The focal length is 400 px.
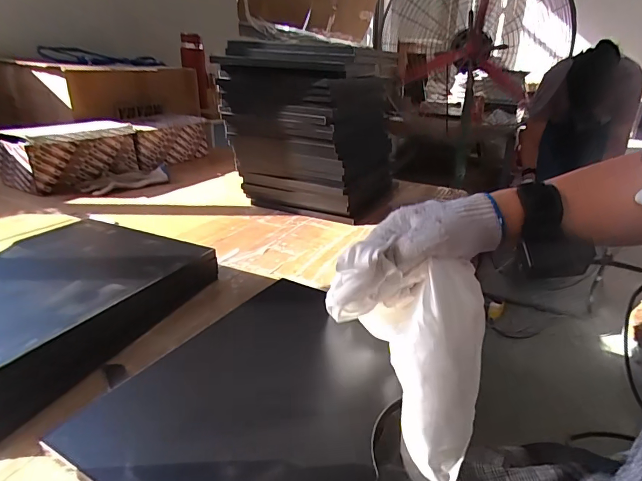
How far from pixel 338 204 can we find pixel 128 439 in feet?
1.74

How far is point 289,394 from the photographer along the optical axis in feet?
1.18

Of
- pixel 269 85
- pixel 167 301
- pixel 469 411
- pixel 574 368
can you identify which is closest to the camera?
pixel 469 411

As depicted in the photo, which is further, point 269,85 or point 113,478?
point 269,85

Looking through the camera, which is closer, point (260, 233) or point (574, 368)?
point (260, 233)

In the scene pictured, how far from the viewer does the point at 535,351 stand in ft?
5.35

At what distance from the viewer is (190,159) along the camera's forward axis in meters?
1.24

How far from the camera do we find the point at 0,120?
3.899ft

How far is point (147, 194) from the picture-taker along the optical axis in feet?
3.09

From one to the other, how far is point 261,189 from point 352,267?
534 millimetres

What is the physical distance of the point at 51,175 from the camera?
89.8cm

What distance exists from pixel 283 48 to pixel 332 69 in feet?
0.31

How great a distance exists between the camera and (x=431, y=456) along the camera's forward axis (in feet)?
1.02

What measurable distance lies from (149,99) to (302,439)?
1.23m

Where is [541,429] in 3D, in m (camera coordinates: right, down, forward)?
(0.734, 0.630, 1.284)

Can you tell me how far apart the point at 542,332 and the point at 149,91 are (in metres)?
1.85

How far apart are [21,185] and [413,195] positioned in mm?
867

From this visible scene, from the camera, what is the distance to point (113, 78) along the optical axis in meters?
1.17

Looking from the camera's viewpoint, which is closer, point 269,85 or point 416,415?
point 416,415

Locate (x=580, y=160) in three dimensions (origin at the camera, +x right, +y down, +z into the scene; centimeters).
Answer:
(142.9, -44.4, 210.4)

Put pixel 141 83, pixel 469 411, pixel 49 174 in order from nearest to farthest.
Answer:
pixel 469 411 → pixel 49 174 → pixel 141 83

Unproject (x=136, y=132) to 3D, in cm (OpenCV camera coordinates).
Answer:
(-45.6, -27.0, 105.4)

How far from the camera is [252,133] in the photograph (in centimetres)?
79.6
